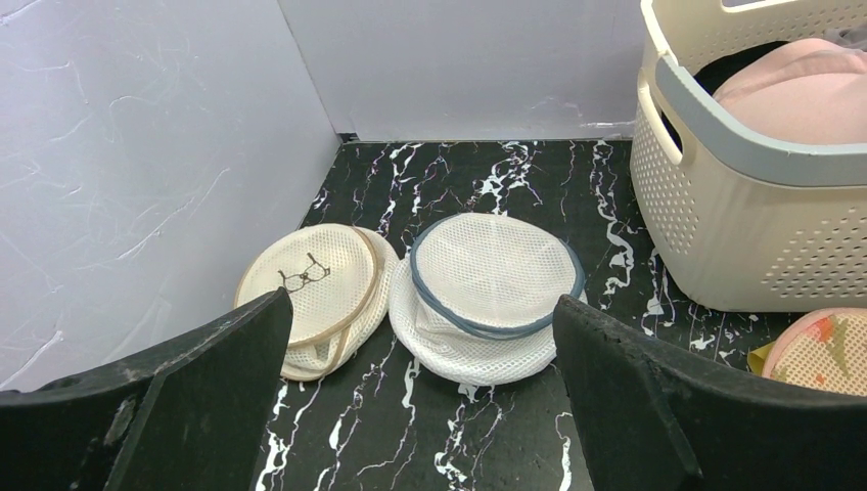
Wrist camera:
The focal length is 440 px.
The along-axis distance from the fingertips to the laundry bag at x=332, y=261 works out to 22.7 centimetres.
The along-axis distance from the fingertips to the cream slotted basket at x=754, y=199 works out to 13.0 centimetres.
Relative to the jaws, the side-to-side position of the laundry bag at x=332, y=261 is 10.4 centimetres left.
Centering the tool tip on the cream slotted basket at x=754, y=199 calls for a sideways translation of 21.7 centimetres right.
